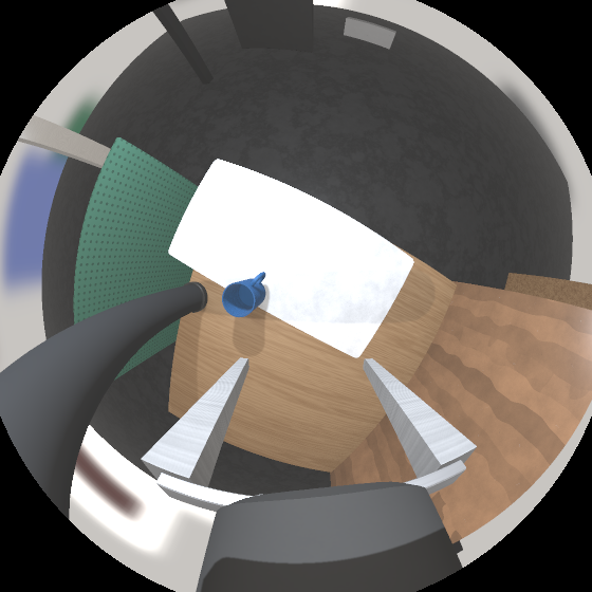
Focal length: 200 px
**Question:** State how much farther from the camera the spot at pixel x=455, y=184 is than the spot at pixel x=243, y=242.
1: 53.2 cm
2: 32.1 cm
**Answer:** 1

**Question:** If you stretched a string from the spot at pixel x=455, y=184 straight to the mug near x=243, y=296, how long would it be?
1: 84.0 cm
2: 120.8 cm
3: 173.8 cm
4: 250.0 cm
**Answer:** 3

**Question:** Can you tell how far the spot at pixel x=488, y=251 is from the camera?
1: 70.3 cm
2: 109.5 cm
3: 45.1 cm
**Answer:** 2

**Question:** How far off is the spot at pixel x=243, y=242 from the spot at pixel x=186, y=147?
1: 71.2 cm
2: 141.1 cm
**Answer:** 2

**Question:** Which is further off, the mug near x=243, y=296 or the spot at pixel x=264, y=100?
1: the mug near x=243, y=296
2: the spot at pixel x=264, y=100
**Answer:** 2

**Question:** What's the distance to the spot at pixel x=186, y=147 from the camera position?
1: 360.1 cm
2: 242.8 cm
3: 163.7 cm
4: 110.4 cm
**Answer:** 4

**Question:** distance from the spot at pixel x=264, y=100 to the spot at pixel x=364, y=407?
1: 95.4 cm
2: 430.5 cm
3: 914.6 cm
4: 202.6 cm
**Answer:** 4

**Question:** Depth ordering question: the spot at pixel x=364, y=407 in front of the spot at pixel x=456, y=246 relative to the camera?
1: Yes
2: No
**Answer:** 1

